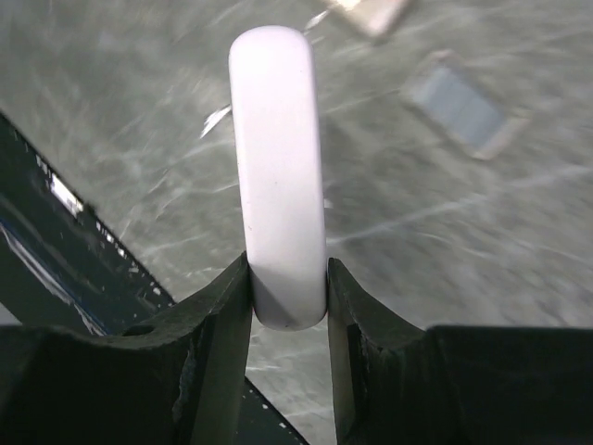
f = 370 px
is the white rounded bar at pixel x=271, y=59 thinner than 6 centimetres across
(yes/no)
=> Yes.
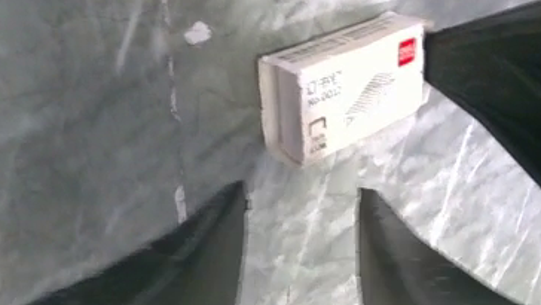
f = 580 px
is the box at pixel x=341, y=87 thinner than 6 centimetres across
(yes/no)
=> Yes.
